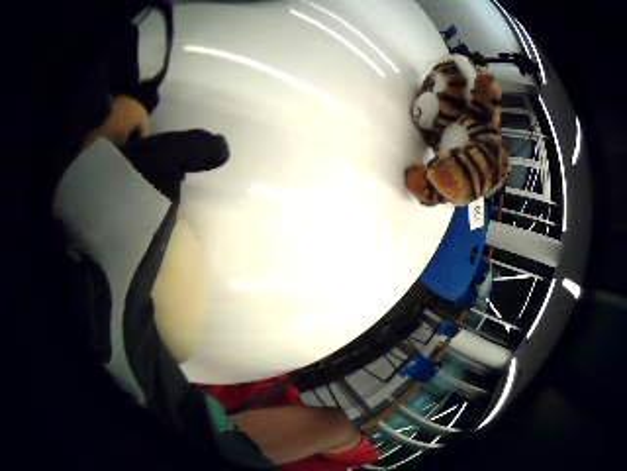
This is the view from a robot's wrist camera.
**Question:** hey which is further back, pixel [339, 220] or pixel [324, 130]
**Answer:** pixel [339, 220]

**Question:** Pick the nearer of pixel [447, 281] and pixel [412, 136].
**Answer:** pixel [412, 136]

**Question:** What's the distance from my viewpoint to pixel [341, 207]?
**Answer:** 3.7 inches

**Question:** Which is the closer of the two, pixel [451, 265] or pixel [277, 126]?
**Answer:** pixel [277, 126]

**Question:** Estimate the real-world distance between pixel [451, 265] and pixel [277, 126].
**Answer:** 25.2 inches

